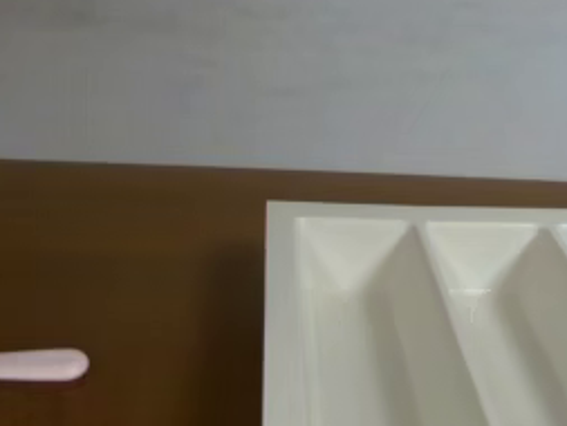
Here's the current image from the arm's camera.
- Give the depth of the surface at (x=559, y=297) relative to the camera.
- Estimated at 0.407 m.
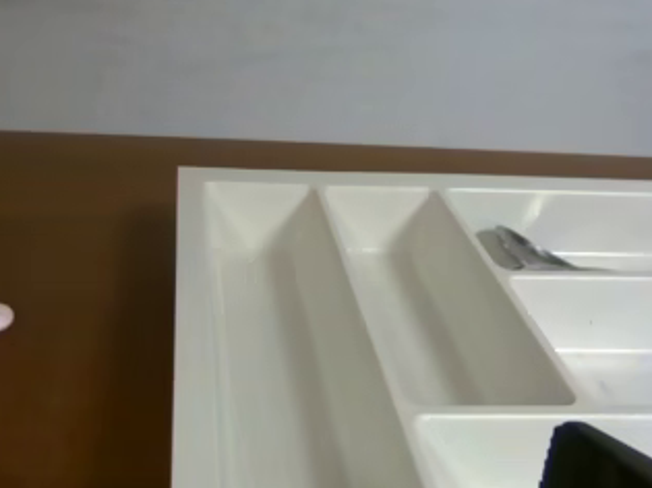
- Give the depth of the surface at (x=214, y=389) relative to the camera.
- Estimated at 0.272 m.
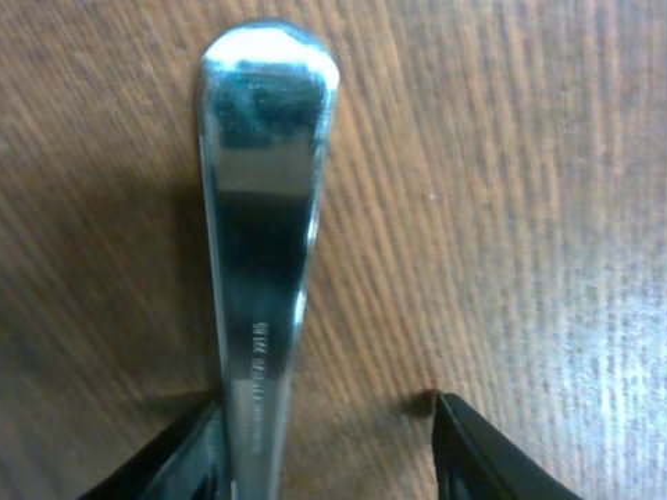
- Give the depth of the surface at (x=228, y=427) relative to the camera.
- Estimated at 0.095 m.
